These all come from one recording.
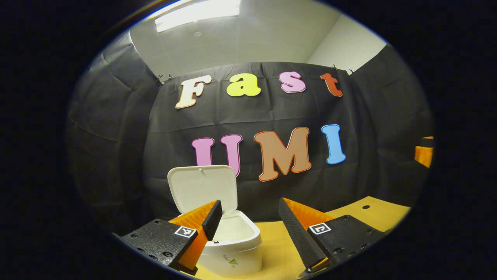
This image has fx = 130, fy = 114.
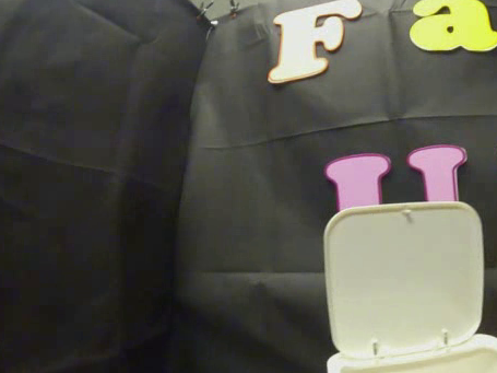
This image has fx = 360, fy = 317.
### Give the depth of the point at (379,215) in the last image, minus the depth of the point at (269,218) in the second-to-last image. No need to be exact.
-253 mm

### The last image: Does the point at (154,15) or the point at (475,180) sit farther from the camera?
the point at (154,15)

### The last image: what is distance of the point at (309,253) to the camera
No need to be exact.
774 mm

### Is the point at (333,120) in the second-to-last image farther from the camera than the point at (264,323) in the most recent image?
nope

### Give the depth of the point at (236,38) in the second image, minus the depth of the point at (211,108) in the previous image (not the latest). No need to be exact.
294 mm

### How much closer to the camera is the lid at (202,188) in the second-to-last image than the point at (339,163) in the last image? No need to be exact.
451 mm

